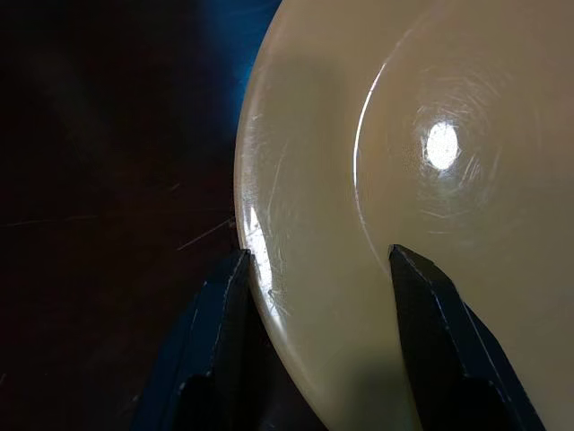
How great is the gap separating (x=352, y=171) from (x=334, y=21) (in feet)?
0.152

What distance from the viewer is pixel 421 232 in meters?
0.115

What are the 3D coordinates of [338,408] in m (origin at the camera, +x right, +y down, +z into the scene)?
(0.012, 0.047, 0.089)

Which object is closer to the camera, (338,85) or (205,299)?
(205,299)

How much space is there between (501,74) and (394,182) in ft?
0.158

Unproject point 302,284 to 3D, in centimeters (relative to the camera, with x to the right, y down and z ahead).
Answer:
(0.4, 1.9, 10.1)

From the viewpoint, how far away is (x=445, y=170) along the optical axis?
0.114m

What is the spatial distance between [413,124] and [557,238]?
5.7cm

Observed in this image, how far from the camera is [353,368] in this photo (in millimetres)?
94

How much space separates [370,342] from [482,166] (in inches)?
2.55

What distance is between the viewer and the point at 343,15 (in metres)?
0.112

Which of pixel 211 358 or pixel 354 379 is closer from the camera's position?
pixel 211 358

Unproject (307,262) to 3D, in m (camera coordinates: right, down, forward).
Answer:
(0.005, 0.013, 0.105)

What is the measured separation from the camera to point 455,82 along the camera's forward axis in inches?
4.56

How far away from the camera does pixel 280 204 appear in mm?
106

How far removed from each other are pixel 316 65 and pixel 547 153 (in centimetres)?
7.5

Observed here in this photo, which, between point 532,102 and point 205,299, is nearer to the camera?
point 205,299

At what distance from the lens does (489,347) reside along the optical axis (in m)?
0.072

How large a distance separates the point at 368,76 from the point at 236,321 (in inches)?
3.36

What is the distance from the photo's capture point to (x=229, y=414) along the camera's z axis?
3.20 inches

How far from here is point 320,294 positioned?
101mm
